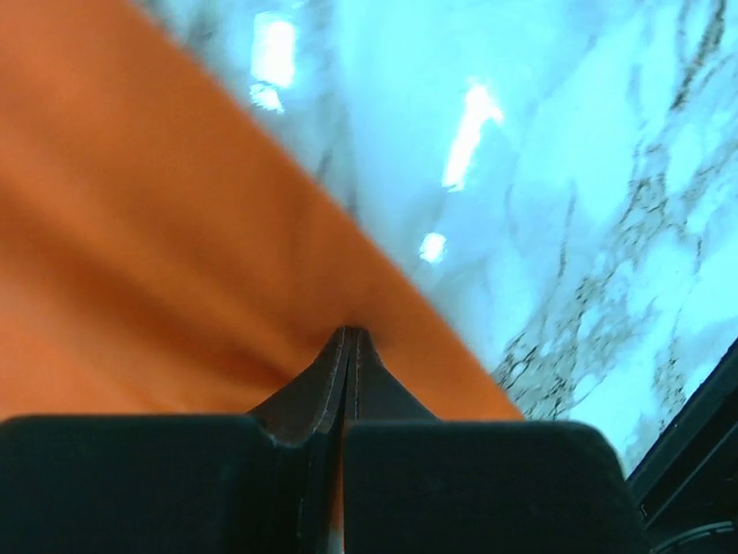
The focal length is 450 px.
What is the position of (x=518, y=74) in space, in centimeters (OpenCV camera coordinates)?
(3.8, -5.4, 11.7)

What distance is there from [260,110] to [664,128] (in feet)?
0.366

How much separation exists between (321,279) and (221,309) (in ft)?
0.108

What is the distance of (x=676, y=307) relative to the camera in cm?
15.4

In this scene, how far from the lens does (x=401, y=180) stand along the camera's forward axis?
0.129 meters

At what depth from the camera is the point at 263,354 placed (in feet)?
0.495

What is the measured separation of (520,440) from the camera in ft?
0.106

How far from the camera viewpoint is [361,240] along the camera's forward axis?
137mm

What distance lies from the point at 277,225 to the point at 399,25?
6.2 cm

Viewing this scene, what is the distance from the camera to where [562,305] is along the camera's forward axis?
152 mm

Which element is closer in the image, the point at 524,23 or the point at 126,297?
the point at 524,23

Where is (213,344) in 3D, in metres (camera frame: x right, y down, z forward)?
(-0.052, 0.020, 0.148)

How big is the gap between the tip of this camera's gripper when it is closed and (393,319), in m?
0.015

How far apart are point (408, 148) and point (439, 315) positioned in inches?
2.24

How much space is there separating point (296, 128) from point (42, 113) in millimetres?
64

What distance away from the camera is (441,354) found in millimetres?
158

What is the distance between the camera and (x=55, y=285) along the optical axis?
0.440 ft

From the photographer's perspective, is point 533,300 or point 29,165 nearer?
point 29,165

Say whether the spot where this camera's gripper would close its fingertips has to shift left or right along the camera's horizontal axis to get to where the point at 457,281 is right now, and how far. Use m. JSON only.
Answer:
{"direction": "right", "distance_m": 0.034}

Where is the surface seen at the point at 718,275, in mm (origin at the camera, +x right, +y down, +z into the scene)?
(115, -2, 148)

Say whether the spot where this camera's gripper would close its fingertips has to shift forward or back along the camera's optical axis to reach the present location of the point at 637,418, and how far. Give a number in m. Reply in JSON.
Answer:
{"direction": "forward", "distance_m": 0.030}

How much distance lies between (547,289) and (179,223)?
116 mm

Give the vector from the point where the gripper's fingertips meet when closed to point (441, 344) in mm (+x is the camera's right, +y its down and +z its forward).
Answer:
(30, 3, 7)

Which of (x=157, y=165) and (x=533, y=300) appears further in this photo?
(x=533, y=300)

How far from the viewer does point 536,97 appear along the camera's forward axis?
4.71 inches
